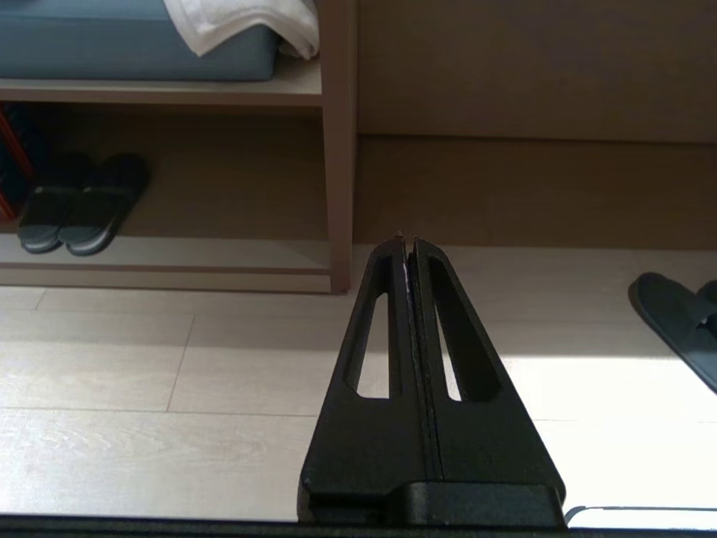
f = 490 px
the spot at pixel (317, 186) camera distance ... 105 cm
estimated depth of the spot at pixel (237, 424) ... 79 cm
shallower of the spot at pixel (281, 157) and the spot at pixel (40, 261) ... the spot at pixel (40, 261)
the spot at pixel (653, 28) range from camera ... 106 cm
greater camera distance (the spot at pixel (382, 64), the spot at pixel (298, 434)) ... the spot at pixel (382, 64)
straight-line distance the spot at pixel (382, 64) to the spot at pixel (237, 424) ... 85 cm
